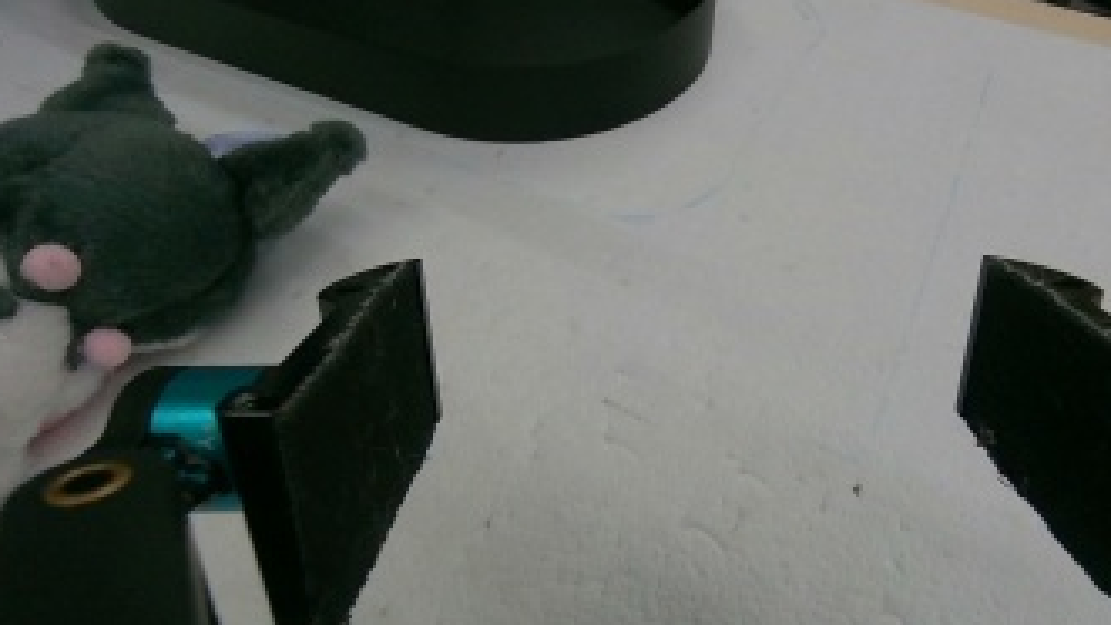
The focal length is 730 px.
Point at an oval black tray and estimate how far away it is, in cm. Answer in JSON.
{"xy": [491, 38], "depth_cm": 29.9}
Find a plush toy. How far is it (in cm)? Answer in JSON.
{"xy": [99, 223], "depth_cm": 16.0}
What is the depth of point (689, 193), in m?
0.241
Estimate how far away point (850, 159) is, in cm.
25.4
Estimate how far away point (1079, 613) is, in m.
0.153
